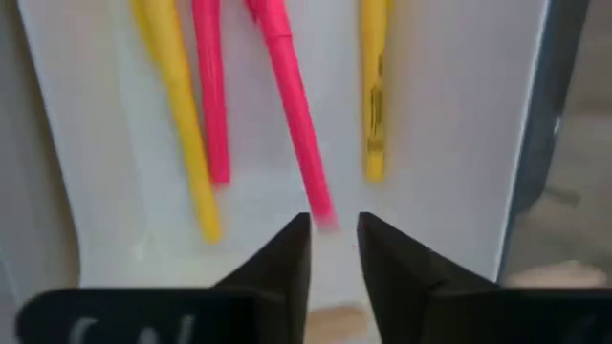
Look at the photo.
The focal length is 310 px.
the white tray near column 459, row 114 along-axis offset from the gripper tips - 14 millimetres
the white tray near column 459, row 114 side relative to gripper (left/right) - right
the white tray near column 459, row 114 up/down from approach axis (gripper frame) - 38 millimetres up
